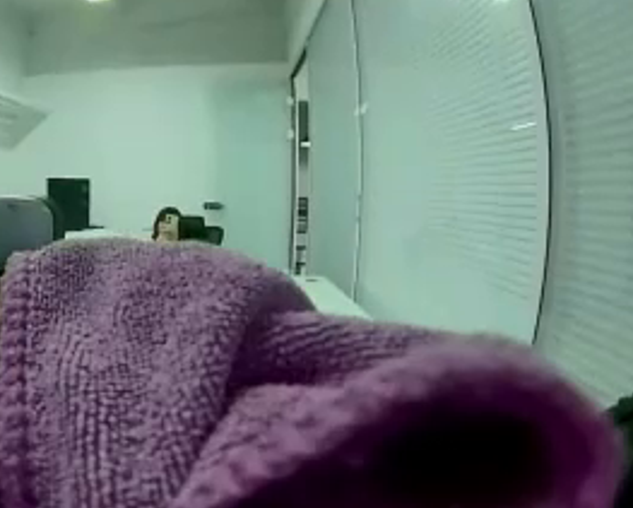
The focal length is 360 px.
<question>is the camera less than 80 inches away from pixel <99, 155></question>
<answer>No</answer>
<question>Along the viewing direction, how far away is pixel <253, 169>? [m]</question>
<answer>3.713 meters</answer>
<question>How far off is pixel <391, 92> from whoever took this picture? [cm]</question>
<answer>146.5 centimeters</answer>
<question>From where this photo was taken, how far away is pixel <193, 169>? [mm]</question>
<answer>3558 millimeters</answer>
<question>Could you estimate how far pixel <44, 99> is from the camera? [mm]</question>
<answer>3015 millimeters</answer>
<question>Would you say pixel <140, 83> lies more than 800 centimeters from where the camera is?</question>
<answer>No</answer>
